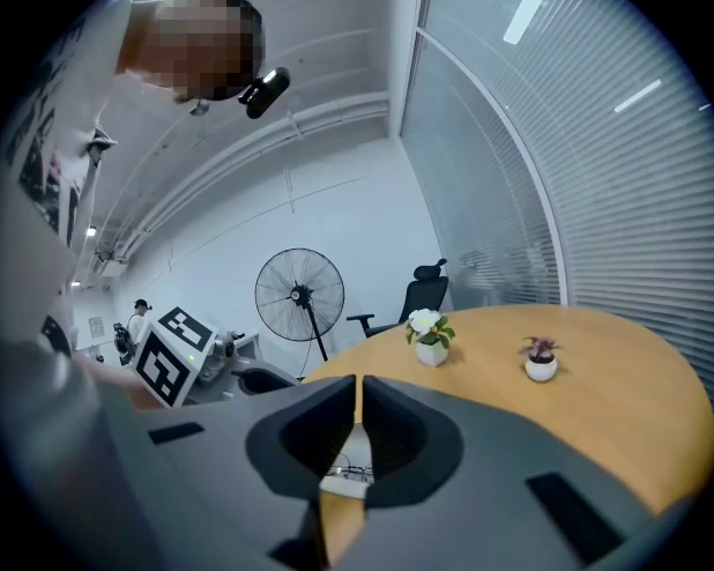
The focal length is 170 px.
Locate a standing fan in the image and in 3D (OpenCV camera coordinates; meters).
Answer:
(299,295), at (-0.485, 0.082, 1.427)

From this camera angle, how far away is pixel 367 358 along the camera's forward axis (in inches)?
22.81

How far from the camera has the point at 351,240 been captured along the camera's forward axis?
1817 mm

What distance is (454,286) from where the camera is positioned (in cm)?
143.0

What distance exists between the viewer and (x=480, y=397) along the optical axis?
0.25 metres

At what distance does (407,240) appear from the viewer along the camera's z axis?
1726 mm

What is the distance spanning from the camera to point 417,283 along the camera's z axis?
1.46m

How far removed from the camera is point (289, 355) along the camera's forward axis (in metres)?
1.95

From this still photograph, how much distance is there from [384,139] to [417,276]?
5.863 ft

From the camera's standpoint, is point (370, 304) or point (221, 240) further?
point (221, 240)

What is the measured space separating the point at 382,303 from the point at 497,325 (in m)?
1.31

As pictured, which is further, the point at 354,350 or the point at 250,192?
the point at 250,192

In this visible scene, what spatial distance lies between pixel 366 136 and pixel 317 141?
25.53 inches

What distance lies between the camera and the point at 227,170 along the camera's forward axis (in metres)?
1.61

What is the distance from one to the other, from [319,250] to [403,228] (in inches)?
36.85

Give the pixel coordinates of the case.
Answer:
(343, 480)

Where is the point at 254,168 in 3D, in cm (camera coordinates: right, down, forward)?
(-142.9, -163.6, 195.9)

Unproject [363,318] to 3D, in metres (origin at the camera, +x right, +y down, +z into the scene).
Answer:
(0.054, 0.280, 1.448)

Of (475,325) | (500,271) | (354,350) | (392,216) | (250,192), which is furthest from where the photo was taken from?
(250,192)
